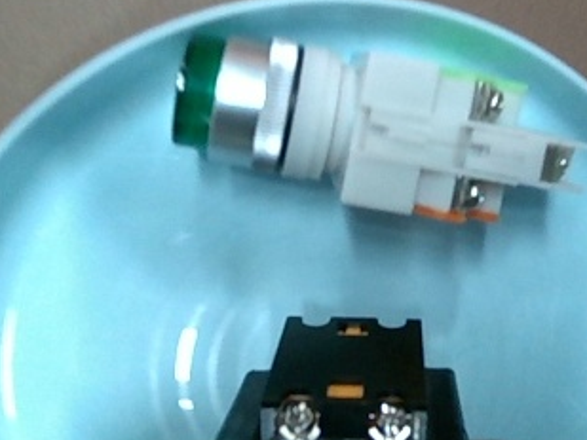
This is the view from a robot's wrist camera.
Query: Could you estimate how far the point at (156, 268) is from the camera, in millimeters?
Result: 180
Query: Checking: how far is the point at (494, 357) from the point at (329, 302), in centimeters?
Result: 5
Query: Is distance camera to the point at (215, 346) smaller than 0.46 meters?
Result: yes
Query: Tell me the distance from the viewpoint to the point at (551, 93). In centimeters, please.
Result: 16
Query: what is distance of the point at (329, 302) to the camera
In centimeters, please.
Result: 18
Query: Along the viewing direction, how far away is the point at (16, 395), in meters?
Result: 0.19
